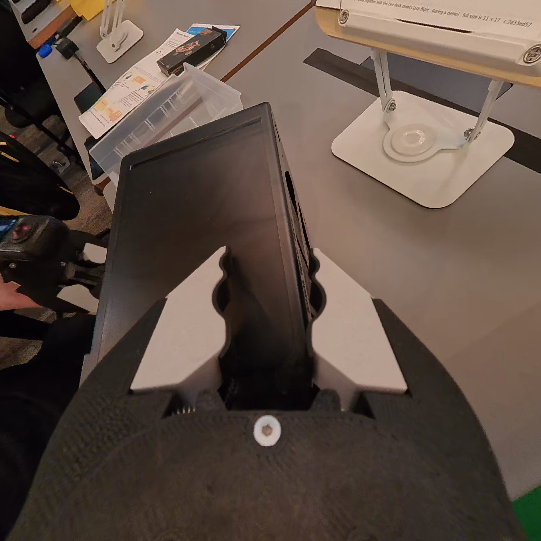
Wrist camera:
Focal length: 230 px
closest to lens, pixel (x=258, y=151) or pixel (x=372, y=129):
pixel (x=258, y=151)
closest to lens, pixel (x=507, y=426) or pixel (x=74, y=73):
pixel (x=507, y=426)
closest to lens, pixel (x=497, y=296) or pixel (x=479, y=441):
pixel (x=479, y=441)
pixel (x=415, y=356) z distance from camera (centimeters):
7
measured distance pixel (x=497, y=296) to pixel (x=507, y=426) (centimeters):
14
